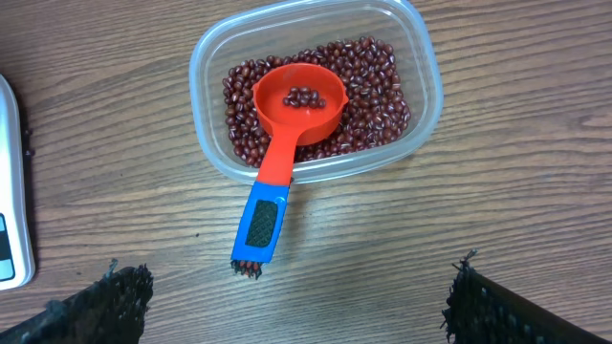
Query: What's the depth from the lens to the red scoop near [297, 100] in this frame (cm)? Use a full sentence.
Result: Looking through the camera, the red scoop near [297, 100] is about 24.2 centimeters away.
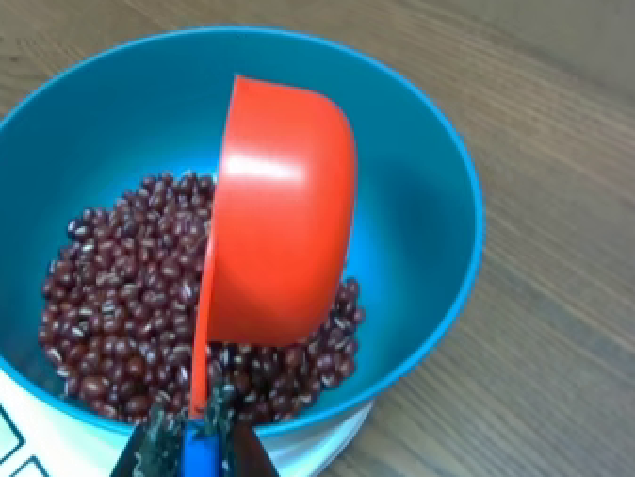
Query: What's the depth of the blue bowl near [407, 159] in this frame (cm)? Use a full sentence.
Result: Looking through the camera, the blue bowl near [407, 159] is about 23.3 centimeters away.
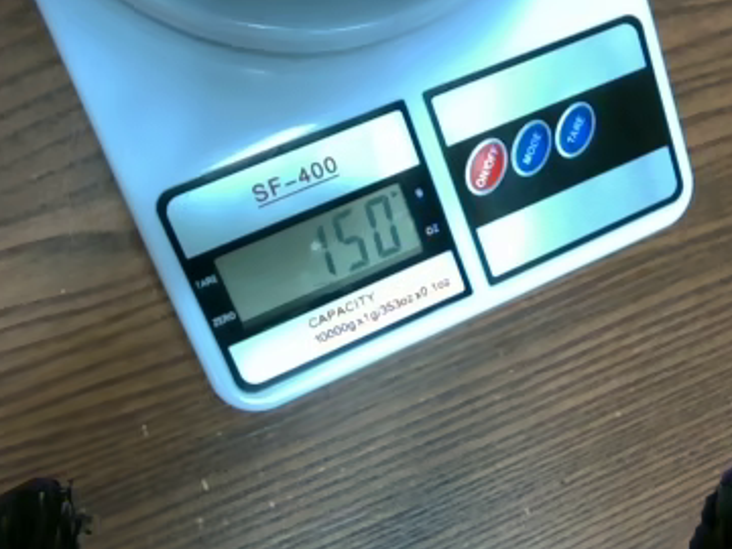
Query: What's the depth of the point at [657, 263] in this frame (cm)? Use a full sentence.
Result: Looking through the camera, the point at [657, 263] is about 21.0 centimeters away.
